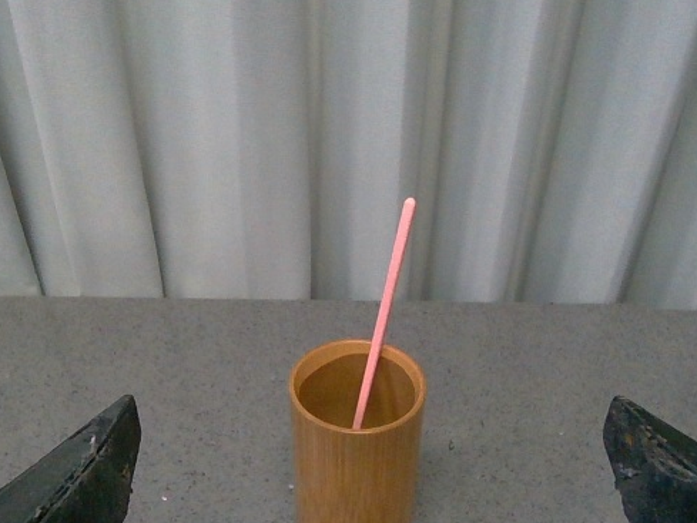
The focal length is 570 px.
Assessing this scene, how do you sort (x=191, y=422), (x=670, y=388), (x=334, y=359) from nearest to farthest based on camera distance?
(x=334, y=359)
(x=191, y=422)
(x=670, y=388)

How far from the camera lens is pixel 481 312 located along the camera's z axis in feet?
2.108

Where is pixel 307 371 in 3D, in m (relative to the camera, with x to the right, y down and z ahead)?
(-0.026, 0.068, 0.347)

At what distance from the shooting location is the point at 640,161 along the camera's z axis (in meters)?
0.593

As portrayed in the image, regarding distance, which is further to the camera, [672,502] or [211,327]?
[211,327]

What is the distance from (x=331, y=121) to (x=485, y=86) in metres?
0.156

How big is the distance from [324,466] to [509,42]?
16.78 inches

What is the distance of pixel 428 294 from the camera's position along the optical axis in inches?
27.89

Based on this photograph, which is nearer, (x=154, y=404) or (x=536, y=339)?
(x=154, y=404)

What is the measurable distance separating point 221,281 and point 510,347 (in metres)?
0.323

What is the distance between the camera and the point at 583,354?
580mm

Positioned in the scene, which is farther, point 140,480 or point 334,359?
point 140,480

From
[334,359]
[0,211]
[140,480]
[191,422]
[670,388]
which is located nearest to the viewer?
[334,359]

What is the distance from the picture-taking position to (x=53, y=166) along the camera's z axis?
0.555 metres

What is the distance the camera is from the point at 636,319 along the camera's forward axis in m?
0.639

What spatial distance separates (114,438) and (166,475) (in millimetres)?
381

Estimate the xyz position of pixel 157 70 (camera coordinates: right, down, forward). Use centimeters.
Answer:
(-18.6, -18.6, 54.8)

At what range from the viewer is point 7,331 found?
1.890ft

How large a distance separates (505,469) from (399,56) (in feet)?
1.216

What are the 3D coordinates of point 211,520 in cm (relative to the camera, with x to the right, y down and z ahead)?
(-9.7, 18.5, 39.1)

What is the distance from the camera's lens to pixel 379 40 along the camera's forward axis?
53.2 cm

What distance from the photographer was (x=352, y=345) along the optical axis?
365 millimetres

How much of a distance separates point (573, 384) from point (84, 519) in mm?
530
